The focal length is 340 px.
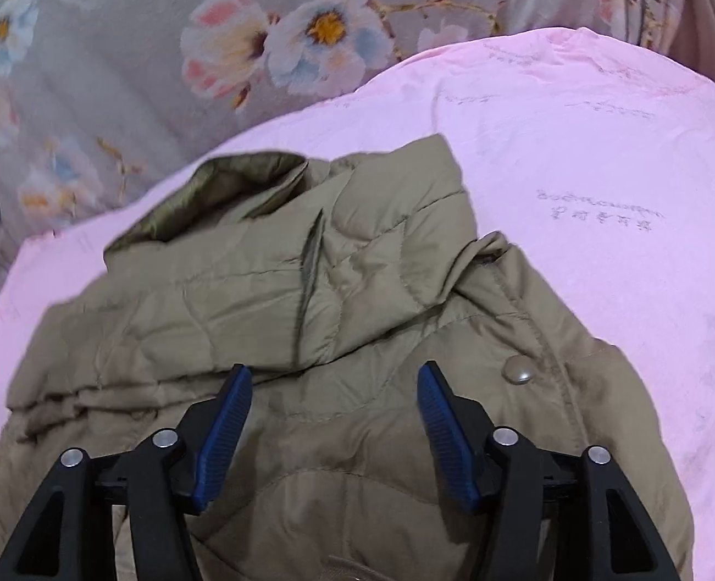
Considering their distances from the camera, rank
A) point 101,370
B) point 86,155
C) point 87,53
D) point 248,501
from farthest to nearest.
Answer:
point 86,155 > point 87,53 > point 101,370 > point 248,501

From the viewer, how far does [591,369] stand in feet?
0.33

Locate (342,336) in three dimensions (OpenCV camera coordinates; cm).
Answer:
(-0.7, 2.1, 15.6)

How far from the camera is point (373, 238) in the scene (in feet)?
0.63

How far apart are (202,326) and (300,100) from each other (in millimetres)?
523

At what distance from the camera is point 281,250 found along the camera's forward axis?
0.20 meters

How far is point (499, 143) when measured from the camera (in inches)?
11.15

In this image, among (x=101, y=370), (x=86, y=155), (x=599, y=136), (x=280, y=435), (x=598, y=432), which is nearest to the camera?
(x=598, y=432)

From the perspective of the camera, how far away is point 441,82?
44.2 centimetres

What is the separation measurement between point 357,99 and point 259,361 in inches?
19.54

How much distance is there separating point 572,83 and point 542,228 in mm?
362

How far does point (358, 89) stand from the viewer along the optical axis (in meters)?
0.54

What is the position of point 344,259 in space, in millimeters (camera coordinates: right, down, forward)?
(-7, -18, 194)

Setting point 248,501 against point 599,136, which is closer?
point 248,501

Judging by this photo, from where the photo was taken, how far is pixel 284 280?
0.591 feet

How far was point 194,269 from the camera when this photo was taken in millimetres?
193

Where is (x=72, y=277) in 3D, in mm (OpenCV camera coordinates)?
(-478, -19, 424)

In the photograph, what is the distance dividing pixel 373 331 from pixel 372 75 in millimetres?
558

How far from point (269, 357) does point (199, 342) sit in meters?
0.04

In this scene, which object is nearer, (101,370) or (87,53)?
(101,370)

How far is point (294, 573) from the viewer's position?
0.08 meters

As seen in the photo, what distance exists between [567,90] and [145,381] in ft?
1.78

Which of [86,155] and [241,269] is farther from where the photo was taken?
[86,155]
